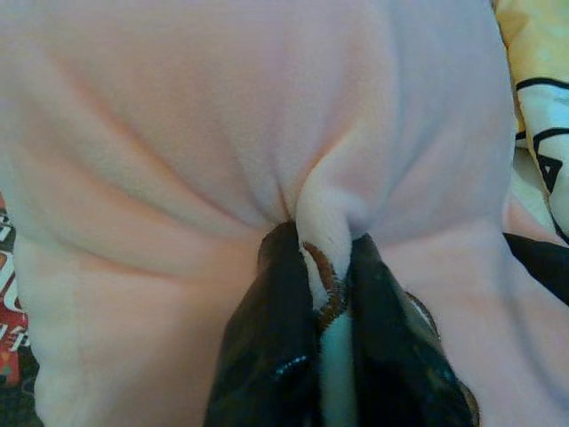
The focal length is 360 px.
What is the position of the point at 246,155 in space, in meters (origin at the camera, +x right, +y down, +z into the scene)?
(-0.009, -0.014, 0.082)

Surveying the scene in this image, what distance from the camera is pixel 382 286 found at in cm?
6.7

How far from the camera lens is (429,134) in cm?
9.9

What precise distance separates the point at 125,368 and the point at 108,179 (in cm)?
4.9

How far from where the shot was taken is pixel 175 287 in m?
0.097

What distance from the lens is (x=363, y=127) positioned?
0.263 ft

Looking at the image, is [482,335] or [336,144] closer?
[336,144]

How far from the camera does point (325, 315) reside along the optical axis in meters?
0.068

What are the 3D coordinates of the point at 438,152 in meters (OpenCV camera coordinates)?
(0.044, -0.018, 0.103)

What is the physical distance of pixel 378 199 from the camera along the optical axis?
85 mm

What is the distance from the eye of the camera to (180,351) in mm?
92

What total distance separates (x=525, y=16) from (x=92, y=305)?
0.371m

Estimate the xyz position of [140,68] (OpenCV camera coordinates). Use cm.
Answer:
(-3.1, -3.2, 7.6)

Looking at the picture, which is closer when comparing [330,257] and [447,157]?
[330,257]

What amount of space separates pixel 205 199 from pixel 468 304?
3.53 inches

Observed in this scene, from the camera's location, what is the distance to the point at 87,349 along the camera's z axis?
0.096 m

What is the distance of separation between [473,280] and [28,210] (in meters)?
0.136

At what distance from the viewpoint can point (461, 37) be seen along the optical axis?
0.105 metres

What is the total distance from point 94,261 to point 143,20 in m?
0.063

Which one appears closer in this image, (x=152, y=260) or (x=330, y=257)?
(x=330, y=257)

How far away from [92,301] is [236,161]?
57mm
